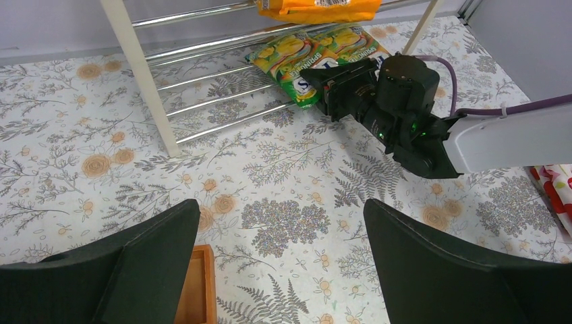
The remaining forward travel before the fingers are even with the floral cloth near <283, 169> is 0.22 metres.
